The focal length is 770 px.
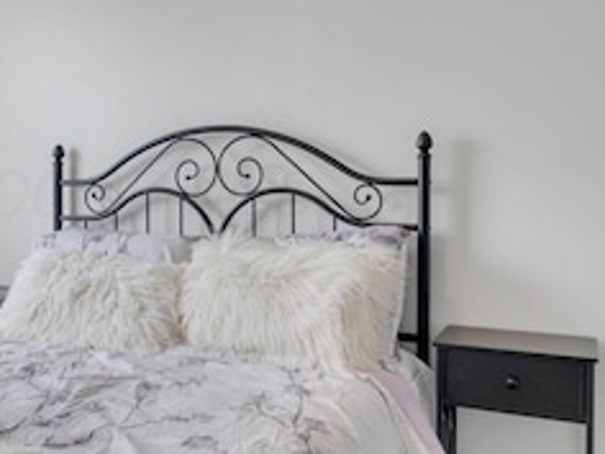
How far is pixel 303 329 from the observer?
2415 mm

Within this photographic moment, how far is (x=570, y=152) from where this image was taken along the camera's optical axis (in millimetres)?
2794

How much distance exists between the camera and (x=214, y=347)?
252 cm

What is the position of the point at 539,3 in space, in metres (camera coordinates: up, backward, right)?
(0.76, -2.80, 0.77)

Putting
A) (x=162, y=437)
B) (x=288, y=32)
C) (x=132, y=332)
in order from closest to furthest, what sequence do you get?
(x=162, y=437) < (x=132, y=332) < (x=288, y=32)

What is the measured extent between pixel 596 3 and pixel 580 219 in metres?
0.71

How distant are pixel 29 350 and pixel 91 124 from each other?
130 cm

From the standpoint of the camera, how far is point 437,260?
293 centimetres

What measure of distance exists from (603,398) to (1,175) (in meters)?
2.69

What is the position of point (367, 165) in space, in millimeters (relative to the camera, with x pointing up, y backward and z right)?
(236, -3002, 222)

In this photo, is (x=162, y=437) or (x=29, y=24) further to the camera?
(x=29, y=24)

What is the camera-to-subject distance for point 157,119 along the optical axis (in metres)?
3.30

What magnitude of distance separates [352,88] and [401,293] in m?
0.84

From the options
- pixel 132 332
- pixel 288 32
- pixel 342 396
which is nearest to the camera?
pixel 342 396

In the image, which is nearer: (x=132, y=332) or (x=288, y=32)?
(x=132, y=332)

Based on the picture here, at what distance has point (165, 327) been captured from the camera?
258 centimetres

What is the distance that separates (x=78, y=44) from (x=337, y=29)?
1.22 meters

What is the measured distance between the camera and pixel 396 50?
2953 mm

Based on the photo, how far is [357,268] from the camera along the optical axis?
2543mm

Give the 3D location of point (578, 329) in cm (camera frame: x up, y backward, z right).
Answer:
(-33, -282, 88)

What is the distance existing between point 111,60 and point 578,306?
82.3 inches

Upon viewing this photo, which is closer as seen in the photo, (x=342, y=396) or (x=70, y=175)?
(x=342, y=396)

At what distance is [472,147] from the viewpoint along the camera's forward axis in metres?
2.88
